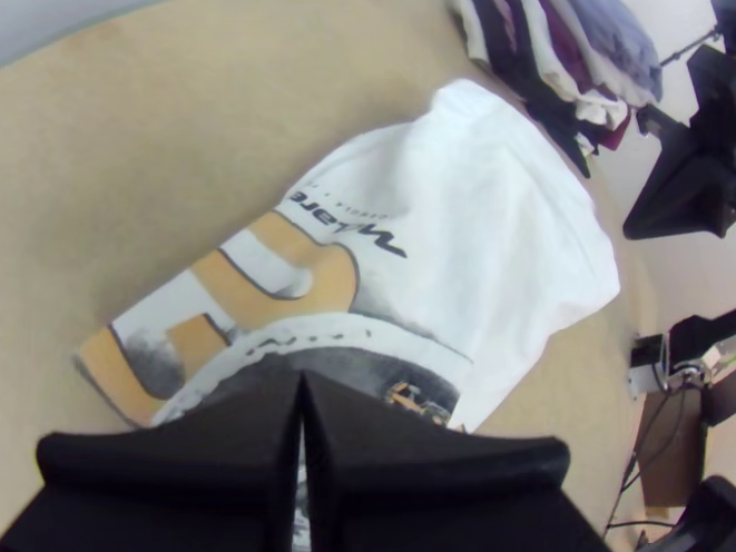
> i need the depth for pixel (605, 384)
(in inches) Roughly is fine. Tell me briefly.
Pixel (605, 384) appears at a camera distance of 16 in.
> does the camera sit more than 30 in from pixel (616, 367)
No
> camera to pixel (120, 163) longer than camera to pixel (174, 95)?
No
